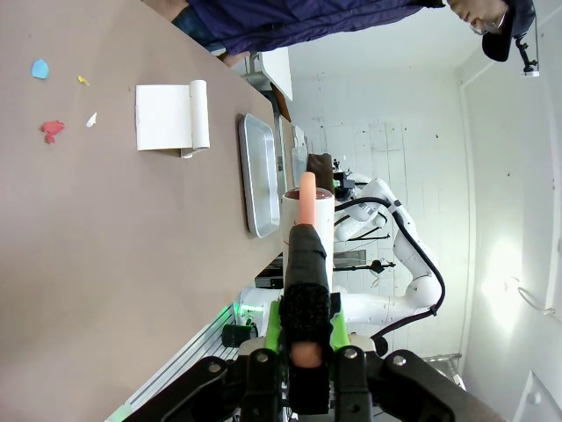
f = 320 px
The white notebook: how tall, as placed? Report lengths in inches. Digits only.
3.4
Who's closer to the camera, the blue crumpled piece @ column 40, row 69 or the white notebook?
blue crumpled piece
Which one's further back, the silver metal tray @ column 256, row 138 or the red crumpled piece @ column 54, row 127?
silver metal tray
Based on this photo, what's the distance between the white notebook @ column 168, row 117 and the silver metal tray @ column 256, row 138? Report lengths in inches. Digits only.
22.3
